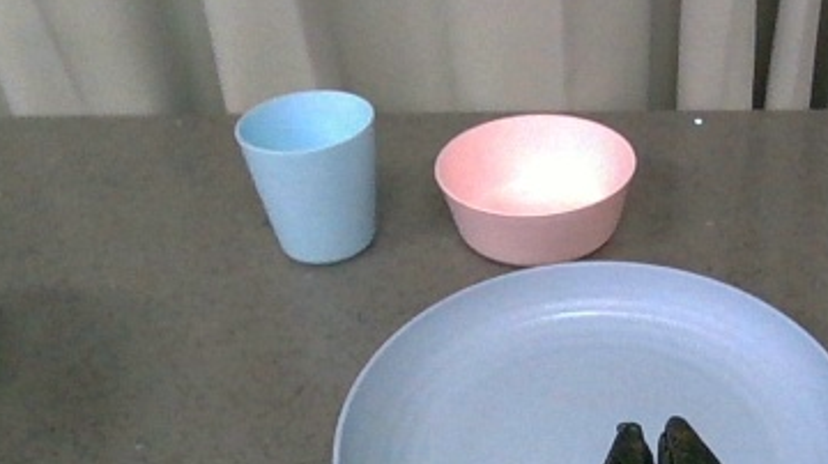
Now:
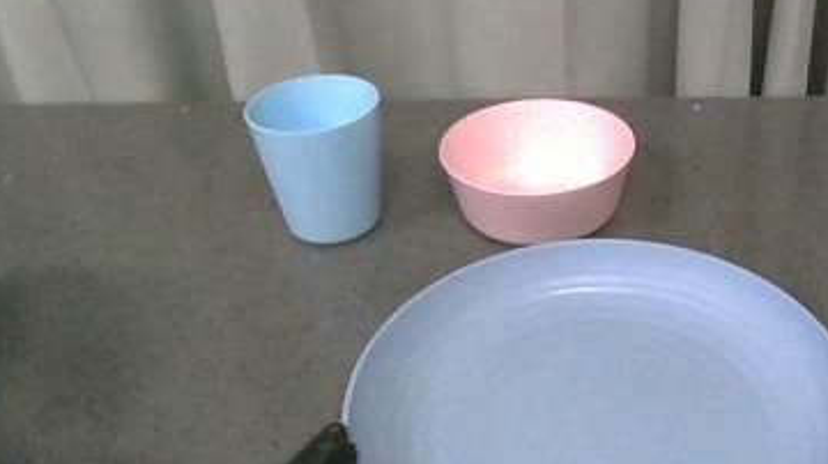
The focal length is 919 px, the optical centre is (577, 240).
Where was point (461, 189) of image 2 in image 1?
[457, 208]
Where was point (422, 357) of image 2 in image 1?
[416, 385]
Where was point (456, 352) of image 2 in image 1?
[451, 379]
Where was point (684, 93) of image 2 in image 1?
[685, 106]
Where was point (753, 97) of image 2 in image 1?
[755, 110]
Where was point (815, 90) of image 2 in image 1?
[818, 103]
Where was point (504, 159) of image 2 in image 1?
[502, 177]
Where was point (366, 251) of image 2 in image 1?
[361, 271]
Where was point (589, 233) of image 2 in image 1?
[589, 253]
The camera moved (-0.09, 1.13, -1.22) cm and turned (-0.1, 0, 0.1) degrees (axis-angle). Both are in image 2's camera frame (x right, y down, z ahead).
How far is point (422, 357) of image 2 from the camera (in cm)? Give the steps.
In image 1: (416, 385)
Lens distortion: small
Corrected for the turn = (416, 385) rotated by (0.1, 0, -0.1) degrees = (416, 384)
Shift in y = 384 - 357 = 27 px
Pixels from centre = 384 - 240 = 144 px
Depth = (focal length × move down - pixels from centre × move ahead) / shift = (919 × 1.13 - 144 × (-1.22)) / 27 = (1038.47 - (-175.68)) / 27 = 1214.15 / 27 = 45.0 cm
